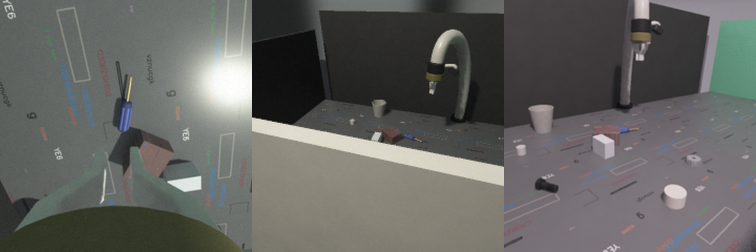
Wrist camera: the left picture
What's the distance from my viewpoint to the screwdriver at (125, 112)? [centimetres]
~37.1 cm.
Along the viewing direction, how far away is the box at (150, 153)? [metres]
~0.380 m.
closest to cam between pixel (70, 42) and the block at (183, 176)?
Pixel (70, 42).
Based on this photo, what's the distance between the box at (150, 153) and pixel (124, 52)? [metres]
~0.185 m.
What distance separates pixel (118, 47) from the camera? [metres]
~0.343 m.
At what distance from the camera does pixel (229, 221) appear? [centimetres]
~53.4 cm.
